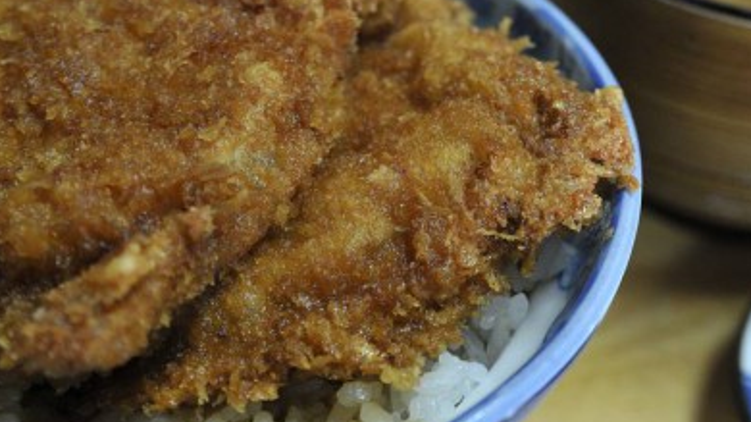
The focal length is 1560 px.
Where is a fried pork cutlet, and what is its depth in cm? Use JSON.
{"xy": [399, 224], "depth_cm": 26.2}
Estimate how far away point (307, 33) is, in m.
0.28
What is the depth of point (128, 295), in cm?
23.9
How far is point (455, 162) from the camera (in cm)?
26.5
